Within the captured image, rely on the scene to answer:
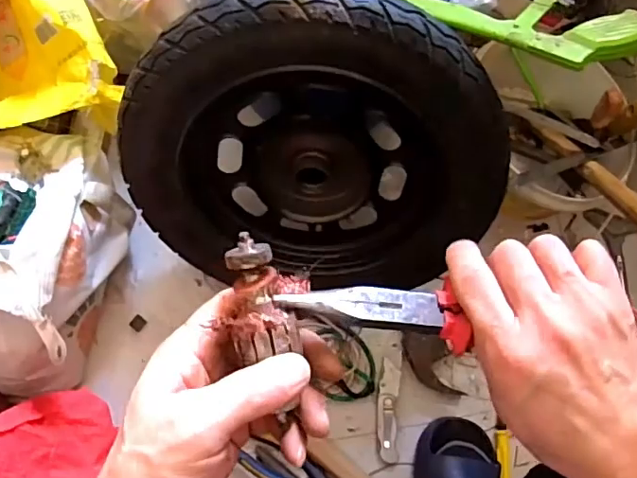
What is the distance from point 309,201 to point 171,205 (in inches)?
5.72

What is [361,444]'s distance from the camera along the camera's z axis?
2.346 feet

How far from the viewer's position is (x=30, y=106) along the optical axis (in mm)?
611

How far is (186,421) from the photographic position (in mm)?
234

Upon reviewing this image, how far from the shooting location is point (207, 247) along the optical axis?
24.80 inches

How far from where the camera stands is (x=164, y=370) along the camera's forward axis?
0.26 metres

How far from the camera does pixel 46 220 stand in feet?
1.87

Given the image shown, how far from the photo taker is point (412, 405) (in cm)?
73.0

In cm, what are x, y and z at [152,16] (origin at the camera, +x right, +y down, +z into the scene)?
(-18.7, -27.9, 65.4)

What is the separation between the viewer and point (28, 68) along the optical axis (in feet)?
2.13

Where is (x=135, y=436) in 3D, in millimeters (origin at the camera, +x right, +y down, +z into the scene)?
(-81, 87, 240)

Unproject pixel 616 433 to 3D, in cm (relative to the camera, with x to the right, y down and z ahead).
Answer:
(15.3, 8.7, 25.3)

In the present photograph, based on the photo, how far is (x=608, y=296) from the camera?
0.27 metres
